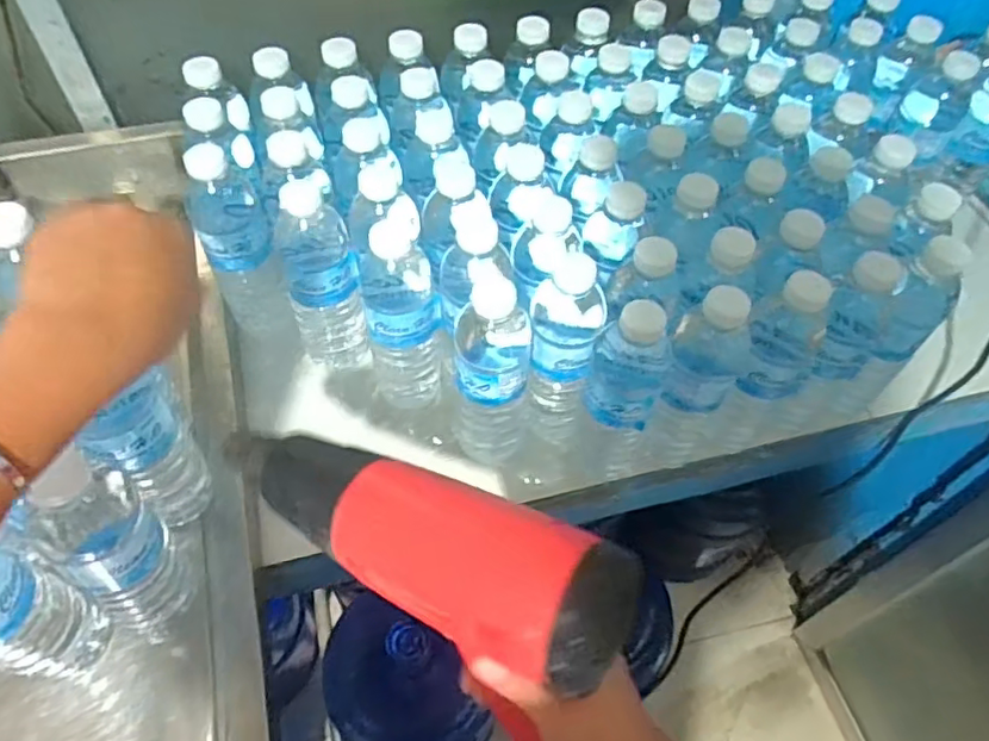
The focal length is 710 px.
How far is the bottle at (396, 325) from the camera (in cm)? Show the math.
Endpoints: (388, 218), (417, 408)
Physical span ~ 16.4 cm
Span in pixels = sqrt((417 - 388)**2 + (408 - 218)**2) = 192 px
Depth = focal length * physical span / span in pixels = 710 * 16.4 / 192 = 60.6 cm
